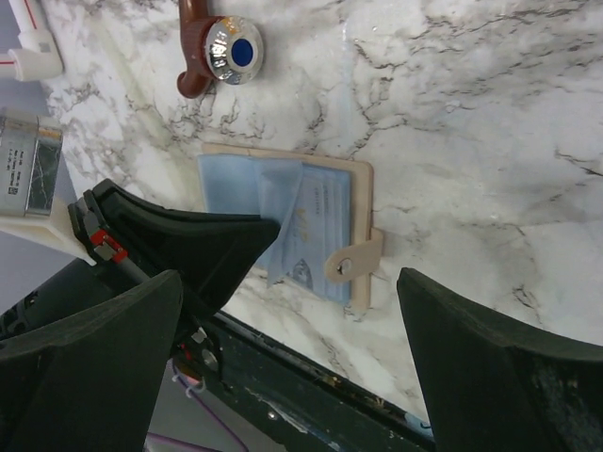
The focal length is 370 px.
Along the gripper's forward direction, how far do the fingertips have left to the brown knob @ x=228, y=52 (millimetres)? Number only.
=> 135
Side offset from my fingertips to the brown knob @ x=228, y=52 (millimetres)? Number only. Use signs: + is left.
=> 37
